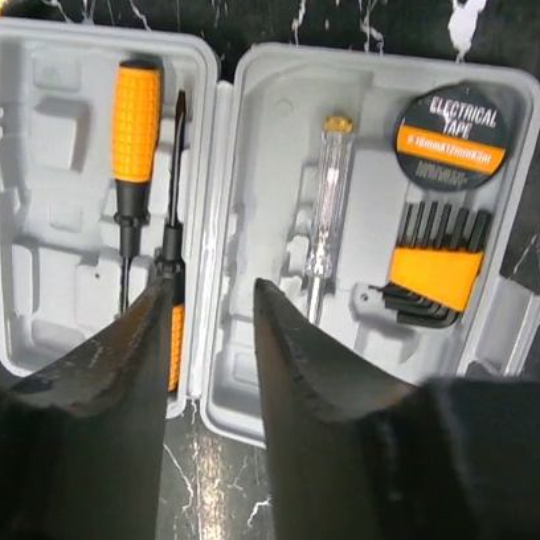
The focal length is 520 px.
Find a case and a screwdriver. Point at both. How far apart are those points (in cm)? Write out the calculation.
Case: pixel (46, 70), depth ~ 26.5 cm
Screwdriver: pixel (138, 80), depth ~ 23.4 cm
Difference in the image plane ~ 5.4 cm
Depth difference = 26.5 - 23.4 = 3.1 cm
Total distance = sqrt(difference in the image plane**2 + depth difference**2) = sqrt(5.4**2 + 3.1**2) = 6.2 cm
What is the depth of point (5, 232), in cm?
28.5
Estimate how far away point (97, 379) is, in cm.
8.0
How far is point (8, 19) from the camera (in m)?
0.24
